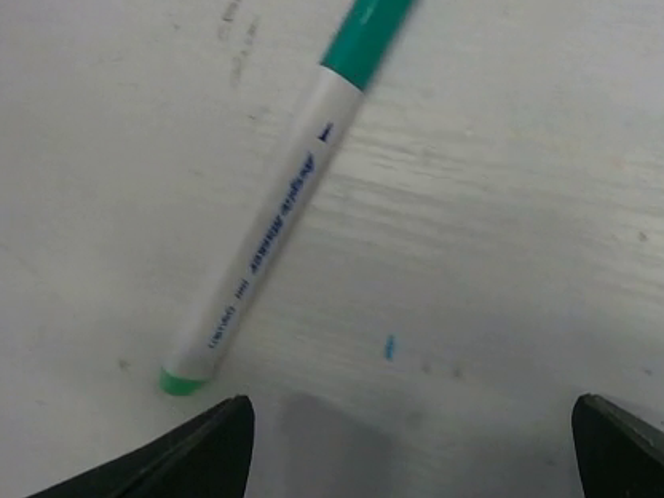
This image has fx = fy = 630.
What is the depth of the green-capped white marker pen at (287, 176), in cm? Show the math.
Real size ≈ 1.3 cm
Endpoints: (270, 167), (314, 190)
Apparent size = √((314 - 270)² + (190 - 167)²) = 50 px
Distance = focal length × real size / apparent size = 630 × 1.3 / 50 = 16.4 cm
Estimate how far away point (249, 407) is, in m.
0.146
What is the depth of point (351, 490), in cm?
16.3
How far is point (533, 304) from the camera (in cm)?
15.0
